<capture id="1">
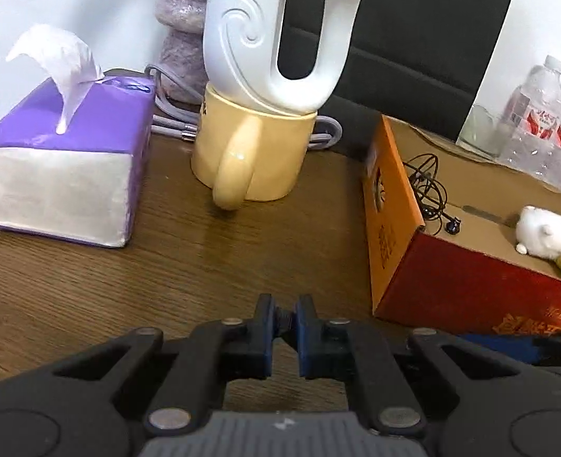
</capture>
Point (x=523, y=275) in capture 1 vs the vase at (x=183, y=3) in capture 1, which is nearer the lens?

Point (x=523, y=275) in capture 1

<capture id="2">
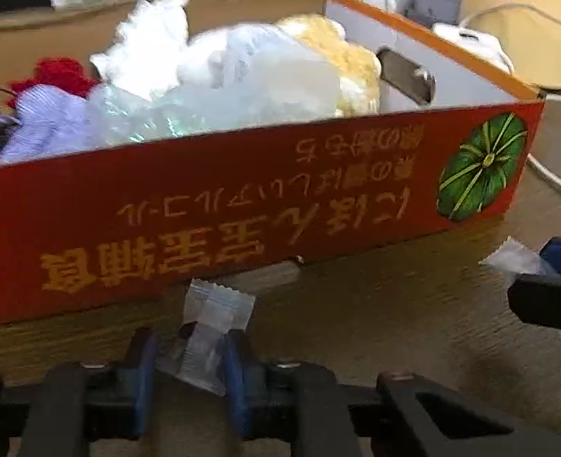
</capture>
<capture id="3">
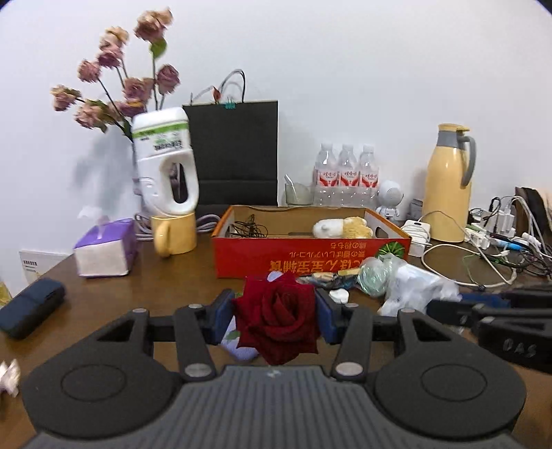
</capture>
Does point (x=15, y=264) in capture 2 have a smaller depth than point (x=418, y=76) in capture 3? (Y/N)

Y

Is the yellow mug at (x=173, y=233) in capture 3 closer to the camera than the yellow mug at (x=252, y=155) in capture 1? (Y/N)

N

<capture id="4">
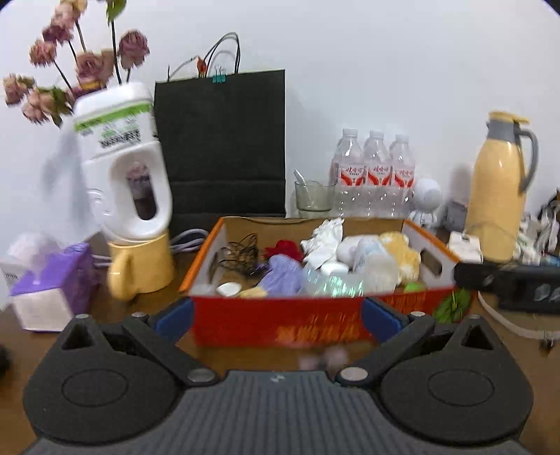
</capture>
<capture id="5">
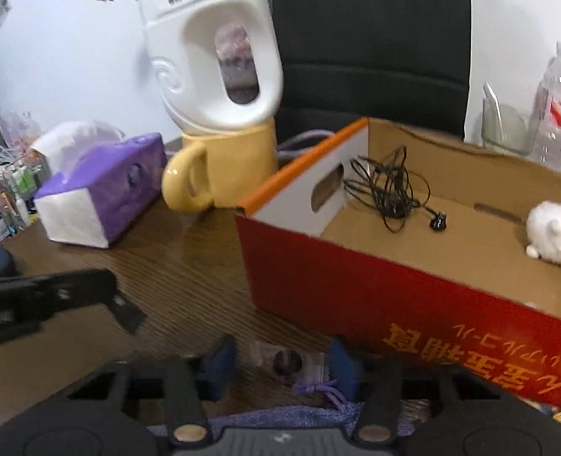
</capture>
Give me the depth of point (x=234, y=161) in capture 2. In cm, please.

16.8 cm

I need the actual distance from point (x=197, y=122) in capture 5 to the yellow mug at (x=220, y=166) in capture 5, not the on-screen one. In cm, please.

4.7 cm

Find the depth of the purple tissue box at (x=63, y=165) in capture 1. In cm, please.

18.4 cm

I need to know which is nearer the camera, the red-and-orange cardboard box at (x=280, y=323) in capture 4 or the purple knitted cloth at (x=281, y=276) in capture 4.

The red-and-orange cardboard box

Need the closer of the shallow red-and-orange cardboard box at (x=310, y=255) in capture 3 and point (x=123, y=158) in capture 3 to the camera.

The shallow red-and-orange cardboard box at (x=310, y=255) in capture 3

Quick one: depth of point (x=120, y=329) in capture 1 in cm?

18.4 cm

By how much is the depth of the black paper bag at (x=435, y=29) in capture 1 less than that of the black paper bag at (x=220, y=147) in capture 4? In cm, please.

6.5 cm

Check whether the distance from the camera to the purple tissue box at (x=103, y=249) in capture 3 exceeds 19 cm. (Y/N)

Y

